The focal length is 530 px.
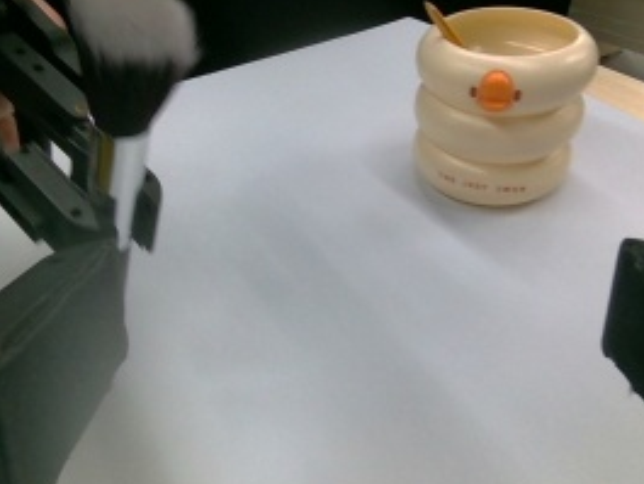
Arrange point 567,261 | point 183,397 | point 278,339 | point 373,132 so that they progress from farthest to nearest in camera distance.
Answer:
point 373,132 → point 567,261 → point 278,339 → point 183,397

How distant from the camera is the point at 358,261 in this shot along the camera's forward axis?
31.3 centimetres

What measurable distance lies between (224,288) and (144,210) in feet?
0.500

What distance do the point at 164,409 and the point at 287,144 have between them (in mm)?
236

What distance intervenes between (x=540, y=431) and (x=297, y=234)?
6.90 inches

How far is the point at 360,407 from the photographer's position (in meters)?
0.242

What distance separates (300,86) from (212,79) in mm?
97

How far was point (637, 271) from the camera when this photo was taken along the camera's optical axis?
0.274ft

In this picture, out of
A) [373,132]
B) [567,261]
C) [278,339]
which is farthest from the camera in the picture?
[373,132]

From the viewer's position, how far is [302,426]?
23.7 centimetres

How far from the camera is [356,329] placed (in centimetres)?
27.5

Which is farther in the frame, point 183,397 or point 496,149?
point 496,149

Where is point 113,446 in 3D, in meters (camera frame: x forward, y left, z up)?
(0.237, 0.093, -0.091)

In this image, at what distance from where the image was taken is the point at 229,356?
268 millimetres

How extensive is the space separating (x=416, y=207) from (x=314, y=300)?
101mm

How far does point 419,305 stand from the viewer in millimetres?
284

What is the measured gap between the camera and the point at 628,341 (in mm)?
87

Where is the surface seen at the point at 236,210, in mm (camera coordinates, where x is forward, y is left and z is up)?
(359, 58, 22)

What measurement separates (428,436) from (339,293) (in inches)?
3.69

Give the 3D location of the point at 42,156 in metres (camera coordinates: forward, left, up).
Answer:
(0.148, 0.079, 0.024)

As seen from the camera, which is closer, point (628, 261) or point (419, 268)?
point (628, 261)

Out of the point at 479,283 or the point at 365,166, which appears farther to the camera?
the point at 365,166

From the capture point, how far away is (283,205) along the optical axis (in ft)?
1.179
